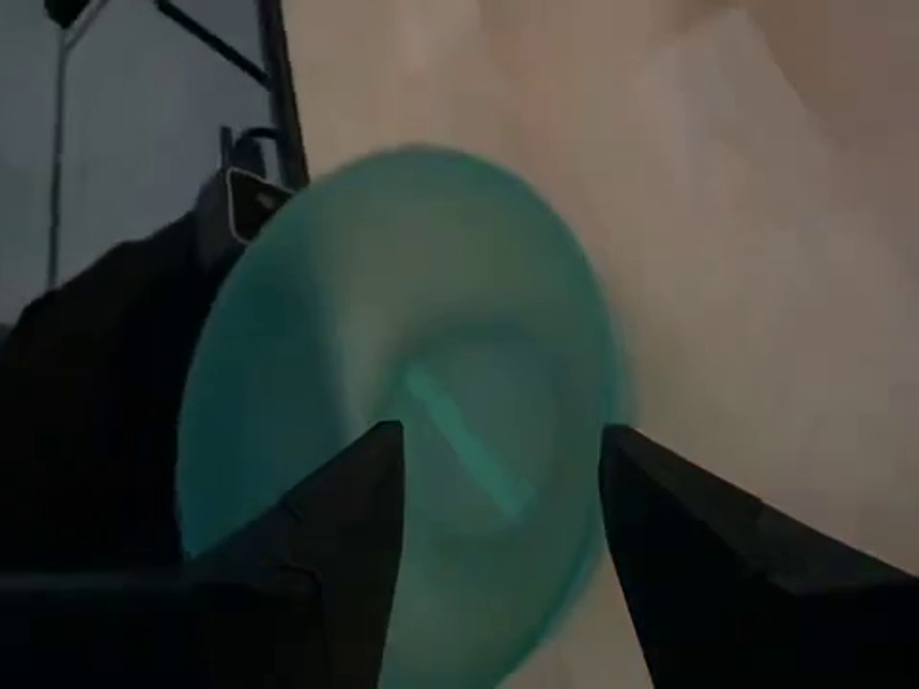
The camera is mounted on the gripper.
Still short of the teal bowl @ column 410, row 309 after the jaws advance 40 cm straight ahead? no
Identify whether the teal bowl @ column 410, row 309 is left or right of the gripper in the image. left
